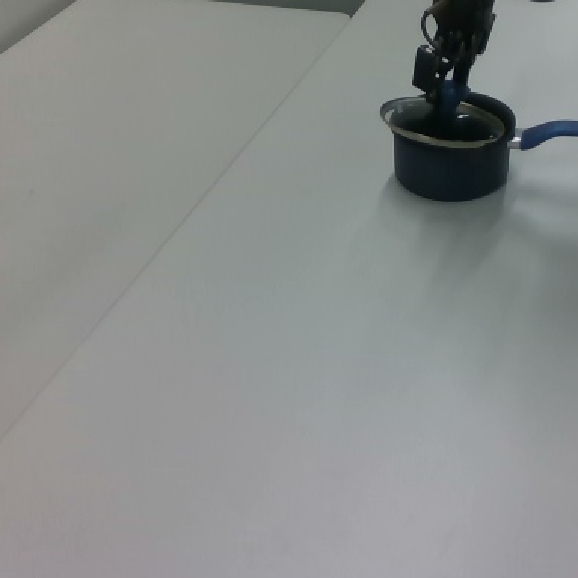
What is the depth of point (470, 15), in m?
1.107
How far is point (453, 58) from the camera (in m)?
1.158
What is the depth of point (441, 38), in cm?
114.1
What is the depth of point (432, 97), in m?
1.197
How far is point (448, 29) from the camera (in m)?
1.126
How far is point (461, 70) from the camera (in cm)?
123.8
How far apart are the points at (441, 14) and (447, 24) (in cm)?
1.5
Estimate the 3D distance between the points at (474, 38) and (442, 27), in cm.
6.0
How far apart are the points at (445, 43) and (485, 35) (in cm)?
9.8
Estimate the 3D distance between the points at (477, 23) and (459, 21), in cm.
2.3
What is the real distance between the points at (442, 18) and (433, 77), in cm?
7.4
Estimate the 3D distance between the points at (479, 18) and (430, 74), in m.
0.089
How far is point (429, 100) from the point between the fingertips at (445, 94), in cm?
4.2
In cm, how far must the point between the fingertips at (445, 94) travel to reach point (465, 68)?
4.2
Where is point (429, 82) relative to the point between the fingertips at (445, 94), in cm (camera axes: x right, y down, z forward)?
-3.1, -0.4, -7.9
